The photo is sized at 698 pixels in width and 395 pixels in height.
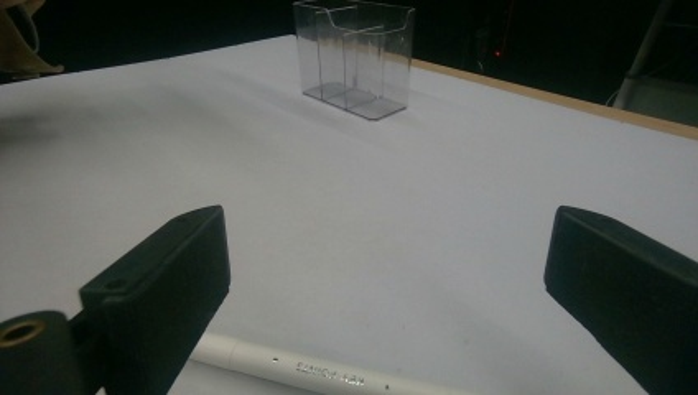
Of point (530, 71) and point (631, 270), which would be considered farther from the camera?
point (530, 71)

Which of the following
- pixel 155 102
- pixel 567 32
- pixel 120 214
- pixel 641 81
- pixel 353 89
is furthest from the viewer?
pixel 567 32

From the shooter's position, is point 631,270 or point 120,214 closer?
point 631,270

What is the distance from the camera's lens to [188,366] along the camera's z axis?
0.158m

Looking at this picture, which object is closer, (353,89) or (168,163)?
(168,163)

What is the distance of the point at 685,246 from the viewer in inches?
8.65

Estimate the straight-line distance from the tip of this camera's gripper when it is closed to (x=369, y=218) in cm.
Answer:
13.4

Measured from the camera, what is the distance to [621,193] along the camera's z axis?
0.268 meters

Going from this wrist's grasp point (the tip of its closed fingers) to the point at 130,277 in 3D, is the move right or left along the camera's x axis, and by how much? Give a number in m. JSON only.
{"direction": "left", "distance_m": 0.045}

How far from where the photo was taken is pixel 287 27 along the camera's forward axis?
2.817ft

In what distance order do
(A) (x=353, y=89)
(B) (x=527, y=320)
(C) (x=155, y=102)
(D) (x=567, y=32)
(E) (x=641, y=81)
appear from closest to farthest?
(B) (x=527, y=320), (A) (x=353, y=89), (C) (x=155, y=102), (E) (x=641, y=81), (D) (x=567, y=32)

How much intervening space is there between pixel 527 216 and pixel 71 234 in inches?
11.96

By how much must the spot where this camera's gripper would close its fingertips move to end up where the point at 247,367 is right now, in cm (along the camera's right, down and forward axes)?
(-5.1, 6.5, 3.6)

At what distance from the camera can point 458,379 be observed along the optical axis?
0.501 ft

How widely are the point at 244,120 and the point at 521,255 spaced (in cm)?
29.6

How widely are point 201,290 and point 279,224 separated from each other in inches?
6.47

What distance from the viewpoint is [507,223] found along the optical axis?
9.45 inches

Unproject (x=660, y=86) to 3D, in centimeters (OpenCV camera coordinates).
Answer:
(120.4, -42.7, 136.9)

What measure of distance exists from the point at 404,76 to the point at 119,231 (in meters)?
0.296

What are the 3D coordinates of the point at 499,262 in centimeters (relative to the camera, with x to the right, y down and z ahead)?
(8.9, 3.8, 21.0)

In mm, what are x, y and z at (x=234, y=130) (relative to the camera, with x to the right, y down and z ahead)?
(-116, -67, 363)

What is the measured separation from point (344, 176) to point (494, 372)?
0.177m

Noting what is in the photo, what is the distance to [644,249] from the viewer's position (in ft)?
0.218

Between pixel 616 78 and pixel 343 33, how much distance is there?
1.592m

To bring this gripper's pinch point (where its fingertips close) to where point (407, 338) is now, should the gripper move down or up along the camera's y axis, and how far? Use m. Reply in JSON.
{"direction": "down", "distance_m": 0.060}

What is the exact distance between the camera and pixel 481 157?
314mm

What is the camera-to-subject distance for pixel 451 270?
0.674ft
